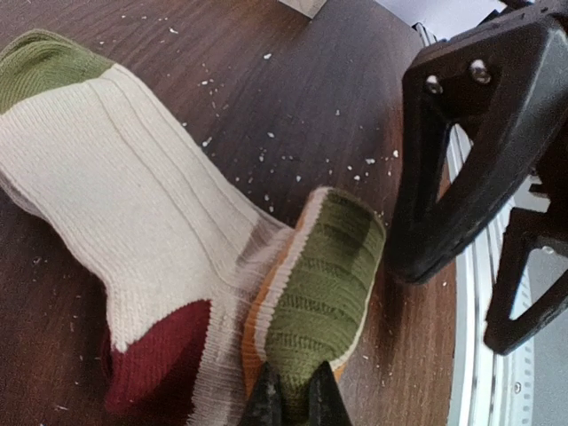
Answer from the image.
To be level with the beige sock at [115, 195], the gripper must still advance 2.8 cm.
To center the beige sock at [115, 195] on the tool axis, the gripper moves 6.6 cm left and 5.5 cm up.
